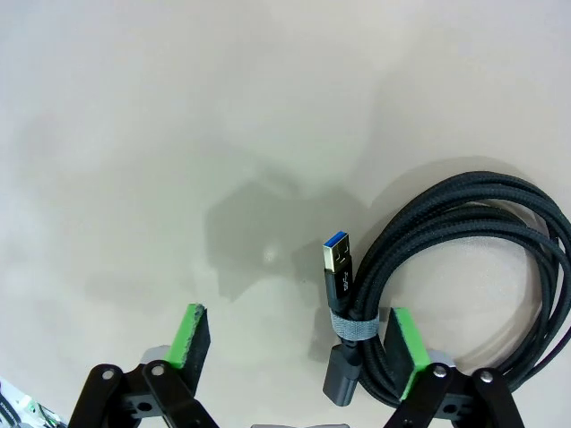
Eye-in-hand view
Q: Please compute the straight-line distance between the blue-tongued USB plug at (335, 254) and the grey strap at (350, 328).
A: 1.5 inches
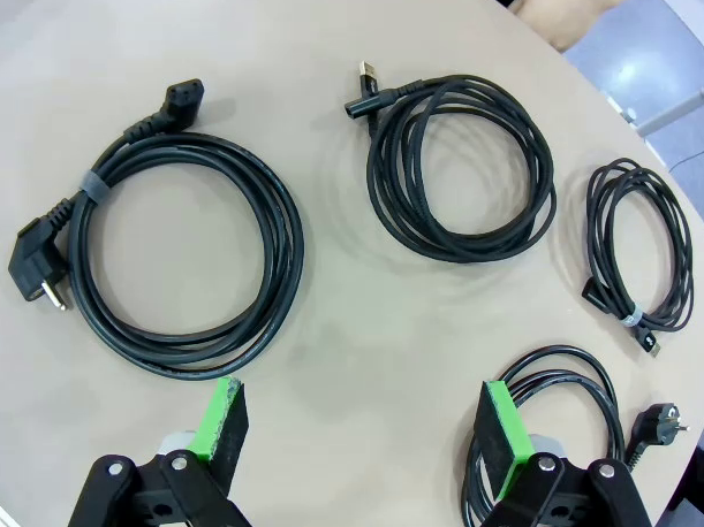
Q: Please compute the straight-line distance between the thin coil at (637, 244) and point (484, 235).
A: 6.8 inches
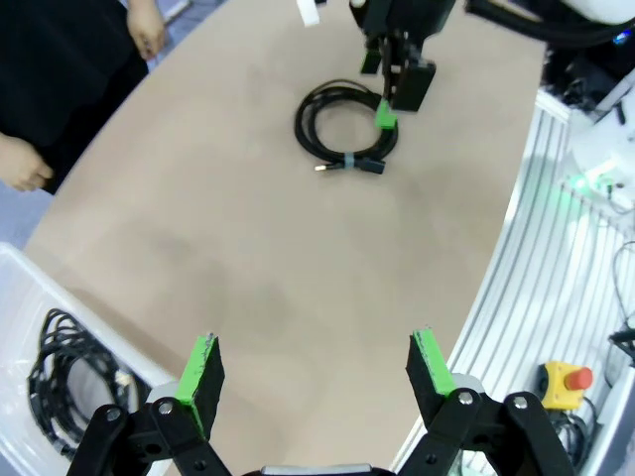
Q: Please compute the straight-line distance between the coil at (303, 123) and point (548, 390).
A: 22.7 inches
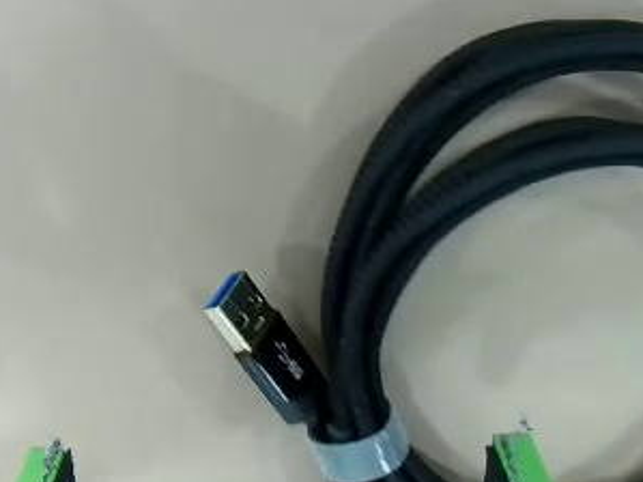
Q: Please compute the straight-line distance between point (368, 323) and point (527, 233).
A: 1.7 inches
